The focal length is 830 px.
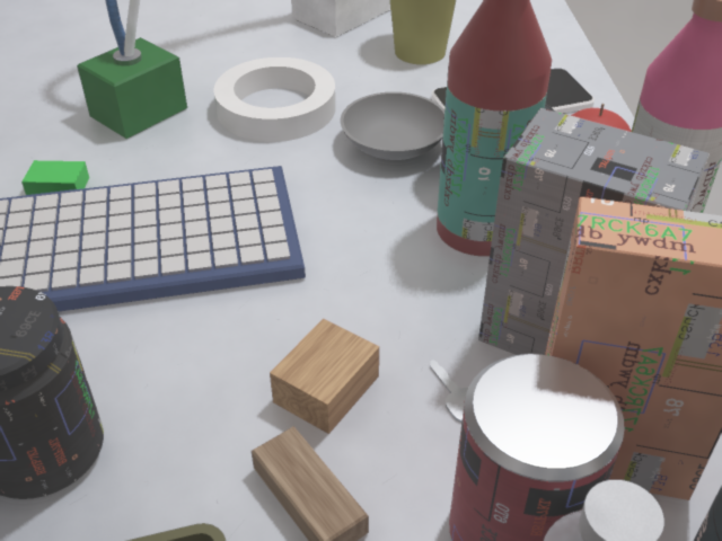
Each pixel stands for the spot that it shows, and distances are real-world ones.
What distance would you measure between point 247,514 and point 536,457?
183mm

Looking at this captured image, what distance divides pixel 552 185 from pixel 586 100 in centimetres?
35.7

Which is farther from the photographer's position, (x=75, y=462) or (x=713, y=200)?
(x=713, y=200)

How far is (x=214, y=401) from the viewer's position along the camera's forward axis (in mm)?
531

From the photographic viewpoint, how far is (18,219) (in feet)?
2.102

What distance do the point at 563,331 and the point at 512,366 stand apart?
0.031 meters

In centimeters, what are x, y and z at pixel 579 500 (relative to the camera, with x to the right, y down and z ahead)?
(9.9, 10.5, 38.0)

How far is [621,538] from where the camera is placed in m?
0.316

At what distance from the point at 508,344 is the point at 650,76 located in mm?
202

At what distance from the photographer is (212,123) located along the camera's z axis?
2.533ft

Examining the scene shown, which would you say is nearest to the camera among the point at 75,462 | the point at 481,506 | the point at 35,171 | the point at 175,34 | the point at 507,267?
the point at 481,506

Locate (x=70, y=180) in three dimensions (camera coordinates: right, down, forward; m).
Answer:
(-0.235, -0.073, 0.676)

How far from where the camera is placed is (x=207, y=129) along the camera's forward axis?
0.765m

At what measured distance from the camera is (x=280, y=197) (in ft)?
2.183

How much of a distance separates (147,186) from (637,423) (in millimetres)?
420

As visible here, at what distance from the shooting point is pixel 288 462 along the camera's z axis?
47.3 cm

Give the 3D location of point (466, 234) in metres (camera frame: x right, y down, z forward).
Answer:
(0.079, -0.027, 0.624)

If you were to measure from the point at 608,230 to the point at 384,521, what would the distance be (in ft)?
0.678

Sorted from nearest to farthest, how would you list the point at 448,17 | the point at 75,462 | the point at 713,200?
1. the point at 75,462
2. the point at 448,17
3. the point at 713,200

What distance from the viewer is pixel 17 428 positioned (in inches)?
17.01

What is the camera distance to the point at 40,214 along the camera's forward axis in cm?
64.5

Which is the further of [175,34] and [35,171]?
[175,34]

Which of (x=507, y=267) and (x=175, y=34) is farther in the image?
(x=175, y=34)
